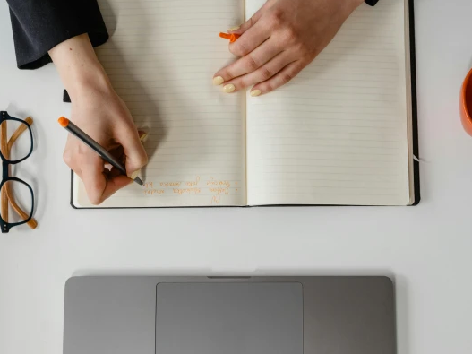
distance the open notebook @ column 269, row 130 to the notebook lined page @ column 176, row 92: 11 cm.
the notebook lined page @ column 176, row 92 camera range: 64 cm.
